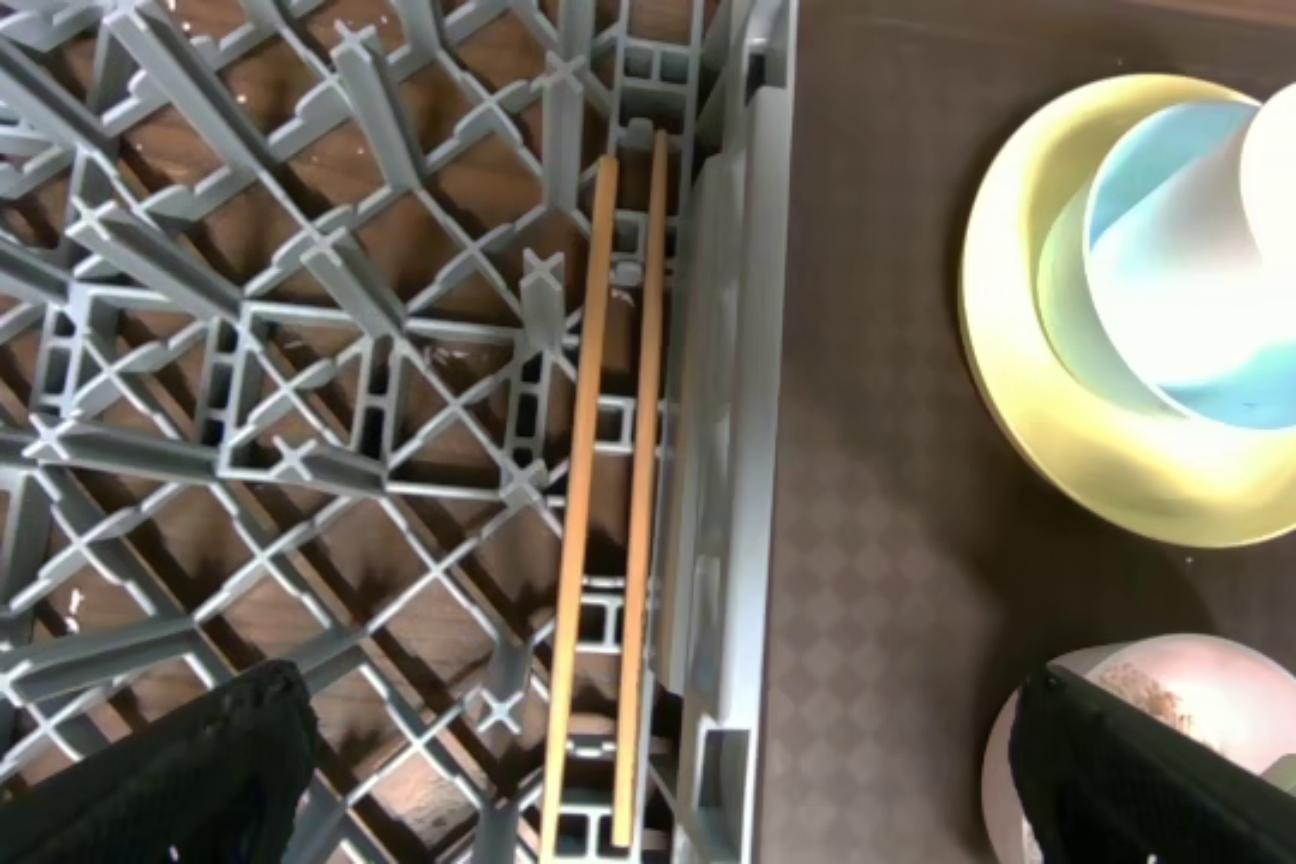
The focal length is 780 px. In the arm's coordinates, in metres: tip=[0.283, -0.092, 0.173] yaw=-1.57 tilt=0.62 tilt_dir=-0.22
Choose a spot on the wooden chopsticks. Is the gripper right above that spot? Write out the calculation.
Wooden chopsticks: pixel (644, 481)
Where the gripper would land: (575, 610)
Gap right in the image ≈ 0.022 m
Gap up in the image ≈ 0.043 m
Image right, in the arm's axes = (cos(yaw), sin(yaw)) = (cos(-1.57), sin(-1.57)) = (0.001, -1.000)
Image up, in the arm's axes = (-sin(yaw), cos(yaw)) = (1.000, 0.001)
Move = gap right × image right + gap up × image up = 0.022 × (0.001, -1.000) + 0.043 × (1.000, 0.001) = (0.043, -0.022) m
Target = tip + move = (0.283, -0.092) + (0.043, -0.022) = (0.326, -0.114) m
Distance to move = √(0.043² + (-0.022)²) = 0.048 m
Lined up (within 0.02 m)? 0.048 ≥ 0.02, so no
